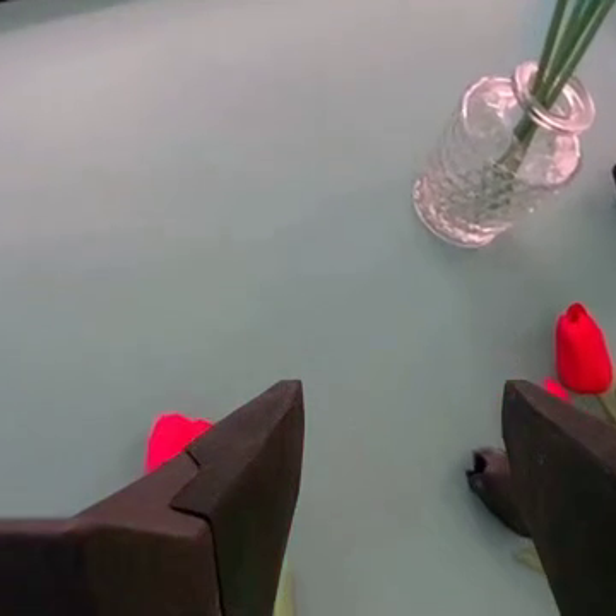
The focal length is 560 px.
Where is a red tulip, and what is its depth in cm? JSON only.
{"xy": [586, 367], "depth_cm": 30.0}
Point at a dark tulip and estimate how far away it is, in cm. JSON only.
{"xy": [490, 473], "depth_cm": 25.5}
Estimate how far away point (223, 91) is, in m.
0.326
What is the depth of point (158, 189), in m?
0.285
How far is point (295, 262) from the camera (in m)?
0.294
